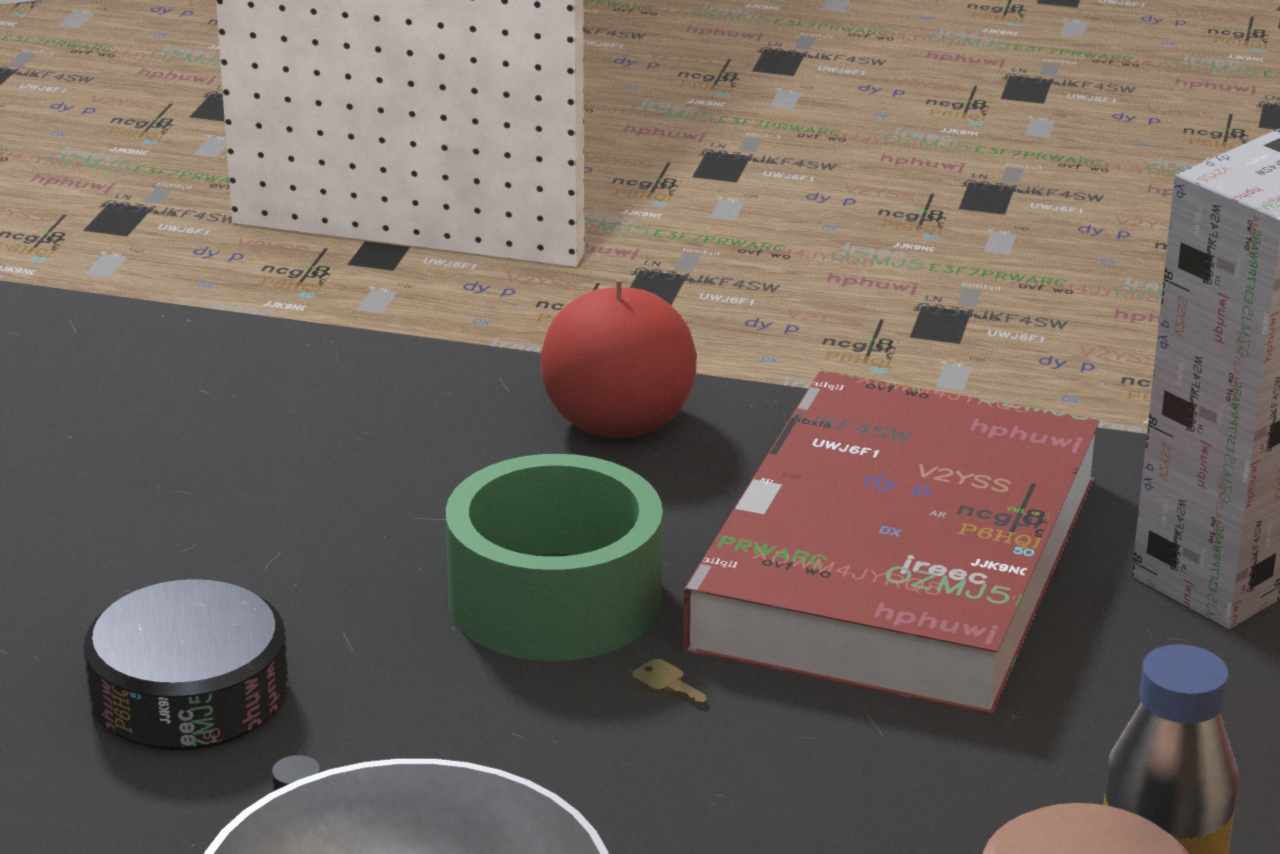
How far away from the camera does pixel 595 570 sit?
4.230ft

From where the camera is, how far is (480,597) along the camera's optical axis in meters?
1.306

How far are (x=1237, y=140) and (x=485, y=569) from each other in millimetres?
2758

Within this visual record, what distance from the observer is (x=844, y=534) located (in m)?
1.337

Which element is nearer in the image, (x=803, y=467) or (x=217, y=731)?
(x=217, y=731)

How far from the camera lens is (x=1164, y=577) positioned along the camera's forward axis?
135.2cm

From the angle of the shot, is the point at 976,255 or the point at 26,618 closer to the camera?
the point at 26,618

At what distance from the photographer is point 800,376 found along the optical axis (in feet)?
10.973

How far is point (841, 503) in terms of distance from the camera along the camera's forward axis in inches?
53.51

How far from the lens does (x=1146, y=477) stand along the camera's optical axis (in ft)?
4.391

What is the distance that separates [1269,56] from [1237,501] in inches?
115.52

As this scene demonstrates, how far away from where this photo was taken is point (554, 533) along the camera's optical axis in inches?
54.22

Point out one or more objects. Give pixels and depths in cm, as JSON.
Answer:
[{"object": "bottle", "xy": [1178, 751], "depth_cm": 105.7}, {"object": "can", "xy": [186, 664], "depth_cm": 124.5}]

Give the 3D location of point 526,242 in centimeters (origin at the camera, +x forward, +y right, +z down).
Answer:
(356.2, -13.6, -22.1)

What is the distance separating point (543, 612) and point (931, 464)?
21.0 centimetres

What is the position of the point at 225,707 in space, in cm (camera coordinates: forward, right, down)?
(124.2, -17.3, 11.7)

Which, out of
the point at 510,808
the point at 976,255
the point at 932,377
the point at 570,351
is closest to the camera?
the point at 510,808

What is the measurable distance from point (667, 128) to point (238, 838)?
284.0 cm
